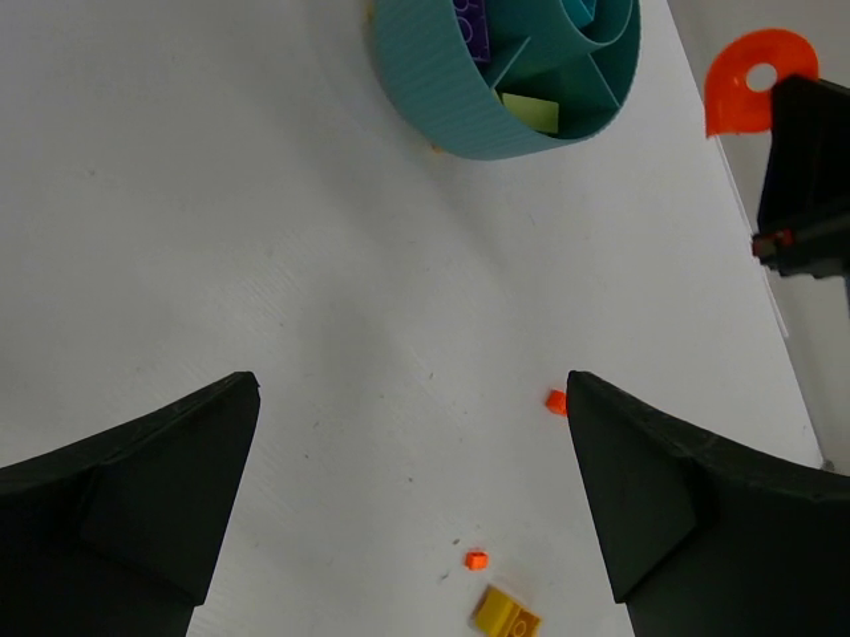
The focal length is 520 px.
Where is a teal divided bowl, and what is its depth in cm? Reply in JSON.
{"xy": [547, 59], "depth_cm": 27.4}
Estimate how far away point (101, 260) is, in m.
0.248
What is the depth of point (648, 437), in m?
0.094
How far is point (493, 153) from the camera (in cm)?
30.7
